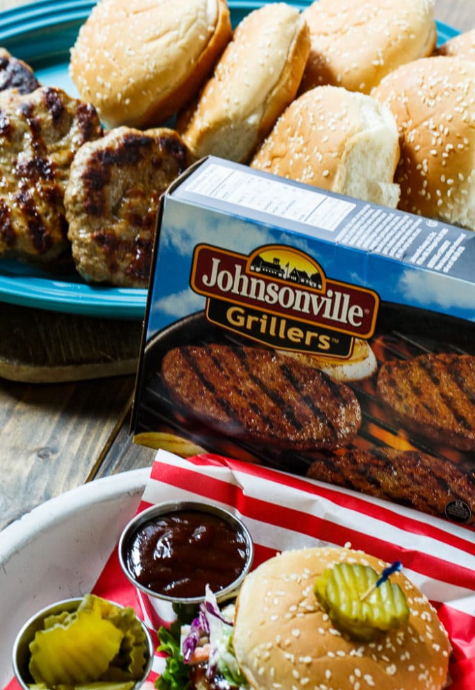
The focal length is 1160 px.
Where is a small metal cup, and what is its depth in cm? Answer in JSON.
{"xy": [38, 625], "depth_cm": 52.1}
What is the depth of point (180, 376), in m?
0.576
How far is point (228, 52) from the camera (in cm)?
71.5
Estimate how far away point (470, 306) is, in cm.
49.9
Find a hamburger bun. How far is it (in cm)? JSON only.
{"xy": [248, 85], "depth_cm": 68.6}
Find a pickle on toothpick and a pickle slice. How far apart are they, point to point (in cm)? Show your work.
Pickle on toothpick: at (360, 601), depth ≈ 48.6 cm
Pickle slice: at (74, 650), depth ≈ 50.7 cm
Offset in the image plane ≈ 12.6 cm
Depth offset = 50.7 - 48.6 = 2.1 cm
Straight-line distance = √(offset in the image plane² + depth offset²) = √(12.6² + 2.1²) = 12.8 cm
